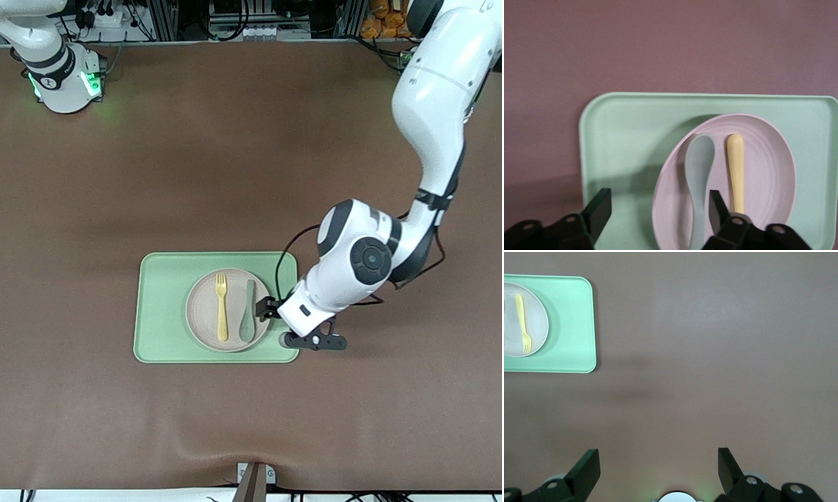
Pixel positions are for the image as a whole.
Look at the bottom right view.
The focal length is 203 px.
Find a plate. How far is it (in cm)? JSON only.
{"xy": [536, 324], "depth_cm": 57.1}
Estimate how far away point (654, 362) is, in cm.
60.0
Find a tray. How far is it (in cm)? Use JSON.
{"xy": [571, 324], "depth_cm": 57.3}
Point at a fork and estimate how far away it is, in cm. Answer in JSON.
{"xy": [522, 322], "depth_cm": 56.8}
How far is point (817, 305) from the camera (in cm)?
56.4
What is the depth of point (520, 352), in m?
0.59
